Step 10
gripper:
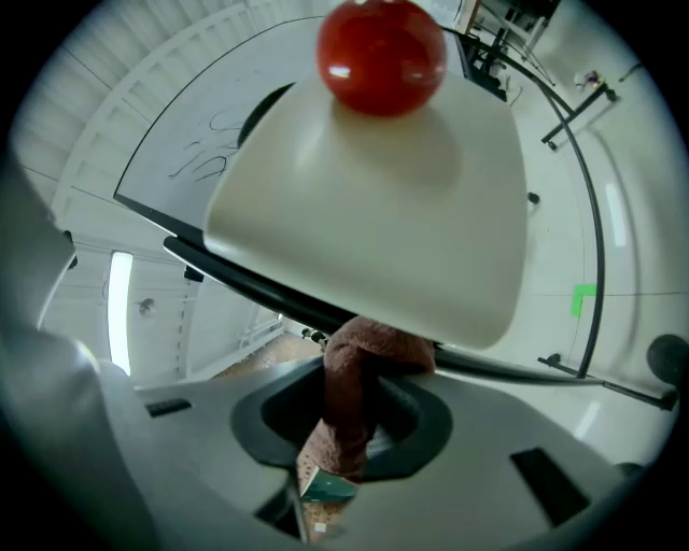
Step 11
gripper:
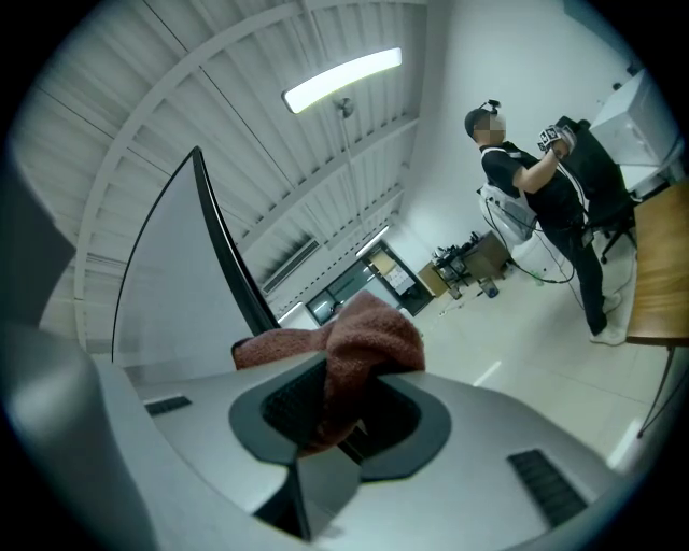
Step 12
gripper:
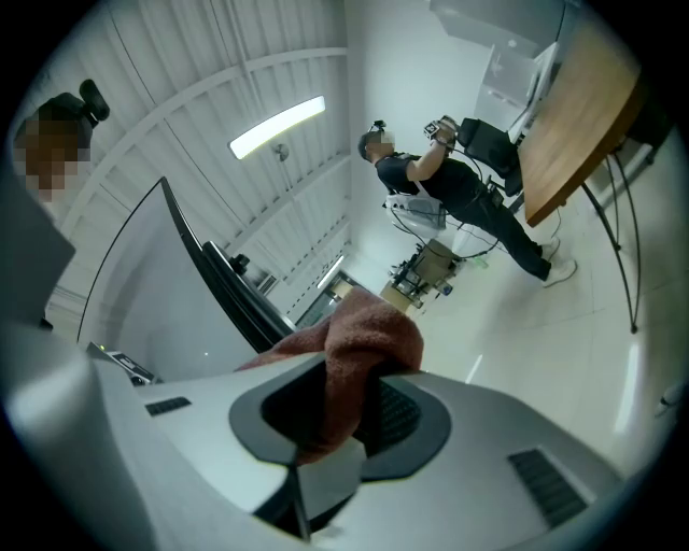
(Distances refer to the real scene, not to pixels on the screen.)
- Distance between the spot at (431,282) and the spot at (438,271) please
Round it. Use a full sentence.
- Going straight from the spot at (431,282) to the spot at (438,271) covers 45 centimetres.
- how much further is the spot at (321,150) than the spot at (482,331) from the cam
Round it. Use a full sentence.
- The depth of the spot at (321,150) minus the depth of the spot at (482,331) comes out to 112 centimetres.
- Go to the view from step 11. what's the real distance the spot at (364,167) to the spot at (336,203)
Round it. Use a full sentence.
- In the real scene, the spot at (364,167) and the spot at (336,203) are separated by 77 centimetres, point to point.
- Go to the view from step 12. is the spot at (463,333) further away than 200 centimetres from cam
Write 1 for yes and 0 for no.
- 0
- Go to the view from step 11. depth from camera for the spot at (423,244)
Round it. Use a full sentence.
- From the look of it, the spot at (423,244) is 406 centimetres from the camera.
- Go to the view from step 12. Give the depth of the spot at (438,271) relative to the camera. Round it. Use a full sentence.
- The scene depth at the spot at (438,271) is 280 centimetres.
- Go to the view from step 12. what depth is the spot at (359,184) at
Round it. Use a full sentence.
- The spot at (359,184) appears at a camera distance of 298 centimetres.
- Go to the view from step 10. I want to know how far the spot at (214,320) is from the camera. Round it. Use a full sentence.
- From where the picture was taken, the spot at (214,320) is about 227 centimetres away.
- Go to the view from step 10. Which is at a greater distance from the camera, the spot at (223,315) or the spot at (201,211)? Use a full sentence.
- Looking at the spot at (223,315) and the spot at (201,211), the one further back is the spot at (223,315).
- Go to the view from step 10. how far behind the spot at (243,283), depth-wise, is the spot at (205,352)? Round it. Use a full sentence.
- Subtracting the depth of the spot at (243,283) from that of the spot at (205,352) gives 200 centimetres.
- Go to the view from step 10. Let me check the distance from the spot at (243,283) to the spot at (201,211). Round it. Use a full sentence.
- As the crow flies, the spot at (243,283) to the spot at (201,211) is 11 centimetres.
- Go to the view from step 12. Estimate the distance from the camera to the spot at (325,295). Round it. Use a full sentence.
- The spot at (325,295) is at a depth of 527 centimetres.
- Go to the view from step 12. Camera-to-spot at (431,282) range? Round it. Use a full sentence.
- The photo places the spot at (431,282) at a depth of 319 centimetres.
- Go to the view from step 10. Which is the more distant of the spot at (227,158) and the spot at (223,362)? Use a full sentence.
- Of the spot at (227,158) and the spot at (223,362), the camera is farther from the spot at (223,362).
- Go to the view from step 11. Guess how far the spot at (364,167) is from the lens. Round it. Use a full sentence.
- The camera sees the spot at (364,167) at a depth of 236 centimetres.
